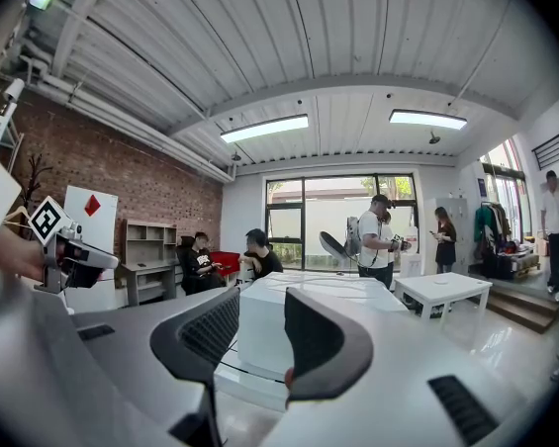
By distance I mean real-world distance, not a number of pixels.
Query: Report the point-to-point distance between the spot at x=233, y=117 and the spot at x=281, y=286.
Result: 2.37 metres
Query: Tell me the distance from the viewpoint to the spot at x=127, y=222.
Result: 1.49 metres
Query: Please identify which of the spot at x=404, y=218 and the spot at x=128, y=180 is nearest the camera.
Result: the spot at x=128, y=180
Query: Calculate the distance from the spot at x=404, y=218 to the spot at x=127, y=222.
Result: 5.15 metres
Query: Distance from the spot at x=128, y=180 to the spot at x=281, y=179?
Result: 3.21 metres
